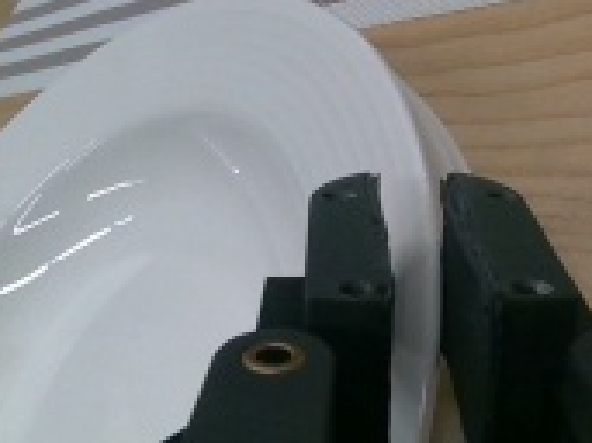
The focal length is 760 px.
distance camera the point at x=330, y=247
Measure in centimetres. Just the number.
8.6
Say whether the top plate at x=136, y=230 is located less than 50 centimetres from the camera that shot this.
yes
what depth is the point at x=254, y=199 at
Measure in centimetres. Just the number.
18.4
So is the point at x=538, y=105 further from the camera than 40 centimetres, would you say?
no
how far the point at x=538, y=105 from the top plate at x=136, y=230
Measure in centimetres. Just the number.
11.5
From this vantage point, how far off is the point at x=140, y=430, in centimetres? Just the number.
19.3
